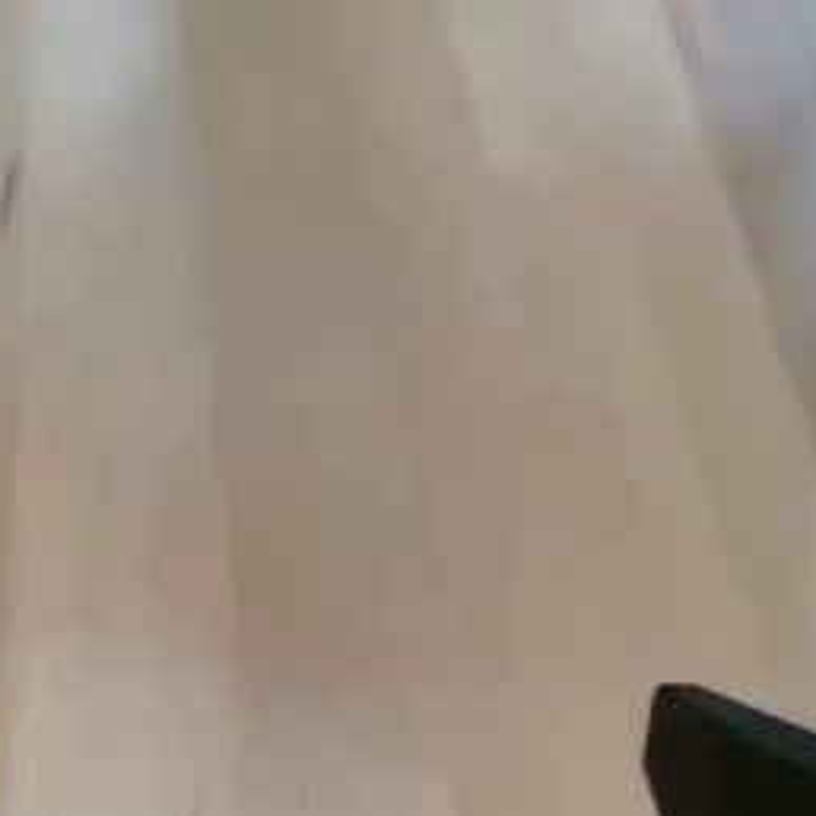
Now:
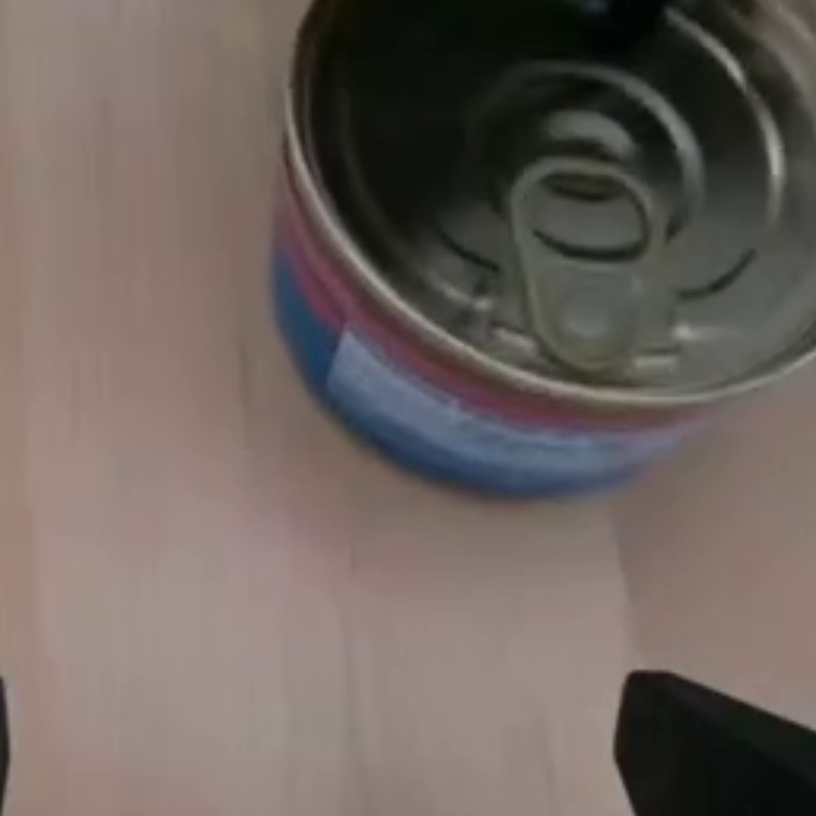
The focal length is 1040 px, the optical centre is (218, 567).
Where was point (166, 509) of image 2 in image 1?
out of view
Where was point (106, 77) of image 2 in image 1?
[91, 552]
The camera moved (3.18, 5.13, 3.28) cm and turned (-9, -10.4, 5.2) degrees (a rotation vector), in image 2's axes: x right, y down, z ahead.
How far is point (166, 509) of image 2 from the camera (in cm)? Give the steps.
In image 1: out of view, so can't triangulate
Depth ≈ 16.2 cm
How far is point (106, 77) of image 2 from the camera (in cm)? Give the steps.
In image 1: (91, 552)
Lens distortion: small
Corrected for the turn = (91, 552) rotated by (9, 10.4, -5.2) degrees = (272, 390)
Disparity in y = 390 - 77 = 313 px
Pixels from centre = 390 - 567 = -177 px
Depth = (focal length · move down - pixels from centre · move ahead) / disparity = (1040 · 5.13 - (-177) · 3.28) / 313 = (5335.2 - (-580.56)) / 313 = 5915.76 / 313 = 18.9 cm
